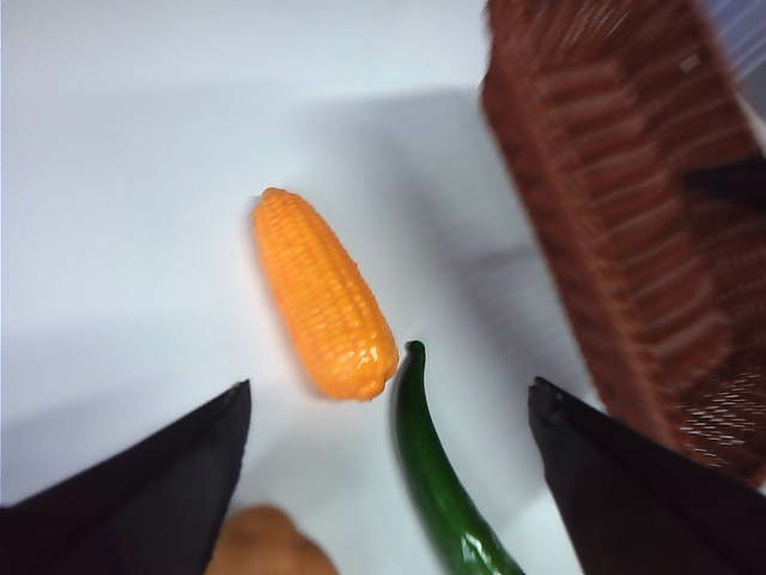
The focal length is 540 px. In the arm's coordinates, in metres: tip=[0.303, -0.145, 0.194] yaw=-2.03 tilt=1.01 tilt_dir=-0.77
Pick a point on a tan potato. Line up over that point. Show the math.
Tan potato: pixel (259, 539)
Spot straight below the gripper: (264, 499)
Offset right in the image ~ -0.002 m
Offset up in the image ~ -0.017 m
Image right, in the arm's axes = (cos(yaw), sin(yaw)) = (cos(-2.03), sin(-2.03)) = (-0.443, -0.896)
Image up, in the arm's axes = (-sin(yaw), cos(yaw)) = (0.896, -0.443)
Move = offset right * image right + offset up * image up = -0.002 * (-0.443, -0.896) + (-0.017) * (0.896, -0.443) = (-0.014, 0.009) m
Target = tip + move = (0.303, -0.145) + (-0.014, 0.009) = (0.289, -0.136) m
Length of the move = sqrt((-0.014)**2 + 0.009**2) = 0.017 m
Lined up before moving (within 0.02 m)? 0.017 < 0.02, so yes
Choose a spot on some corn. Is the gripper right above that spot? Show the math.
Corn: pixel (344, 344)
Spot straight below the gripper: (264, 499)
Offset right in the image ~ 0.029 m
Offset up in the image ~ 0.075 m
Image right, in the arm's axes = (cos(yaw), sin(yaw)) = (cos(-2.03), sin(-2.03)) = (-0.443, -0.896)
Image up, in the arm's axes = (-sin(yaw), cos(yaw)) = (0.896, -0.443)
Move = offset right * image right + offset up * image up = 0.029 * (-0.443, -0.896) + 0.075 * (0.896, -0.443) = (0.054, -0.059) m
Target = tip + move = (0.303, -0.145) + (0.054, -0.059) = (0.357, -0.204) m
Length of the move = sqrt(0.054**2 + (-0.059)**2) = 0.080 m
Lined up (within 0.02 m)? 0.080 >= 0.02, so no
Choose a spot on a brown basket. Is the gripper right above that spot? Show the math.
Brown basket: pixel (611, 101)
Spot straight below the gripper: (264, 499)
Offset right in the image ~ 0.178 m
Offset up in the image ~ 0.251 m
Image right, in the arm's axes = (cos(yaw), sin(yaw)) = (cos(-2.03), sin(-2.03)) = (-0.443, -0.896)
Image up, in the arm's axes = (-sin(yaw), cos(yaw)) = (0.896, -0.443)
Move = offset right * image right + offset up * image up = 0.178 * (-0.443, -0.896) + 0.251 * (0.896, -0.443) = (0.146, -0.271) m
Target = tip + move = (0.303, -0.145) + (0.146, -0.271) = (0.449, -0.416) m
Length of the move = sqrt(0.146**2 + (-0.271)**2) = 0.308 m
Lined up (within 0.02 m)? 0.308 >= 0.02, so no
